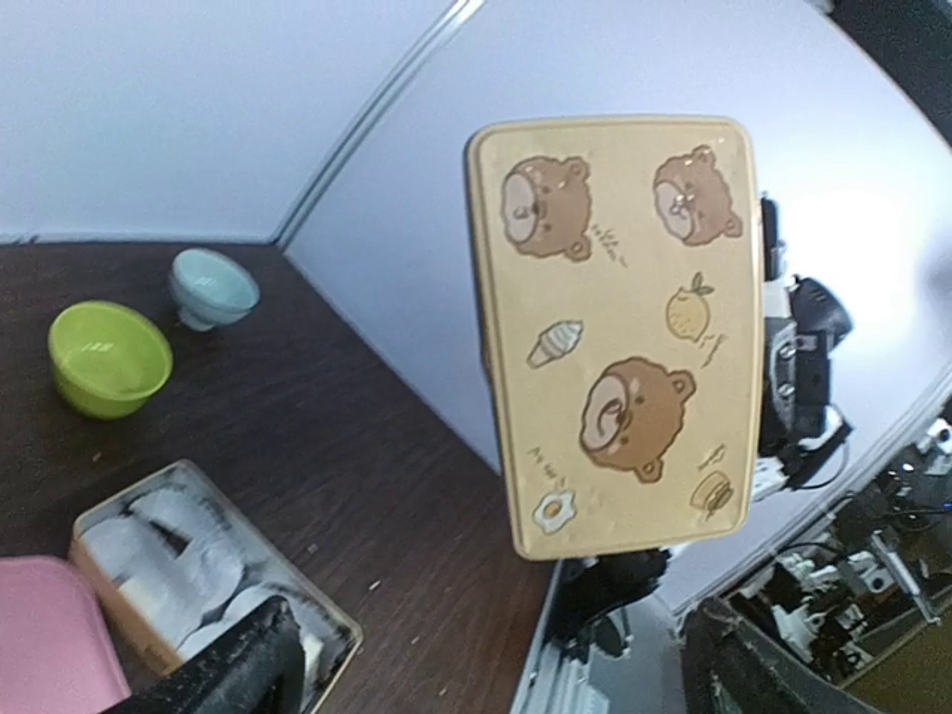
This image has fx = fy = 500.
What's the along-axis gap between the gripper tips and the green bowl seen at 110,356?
about 10.9 in
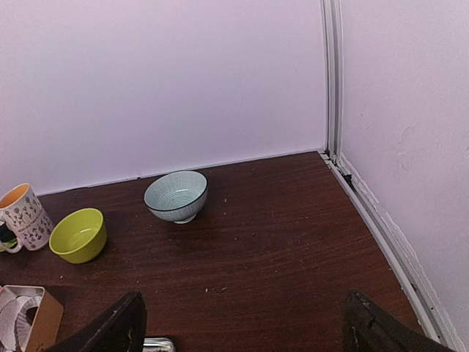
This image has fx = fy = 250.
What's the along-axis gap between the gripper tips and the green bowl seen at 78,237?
about 9.7 in
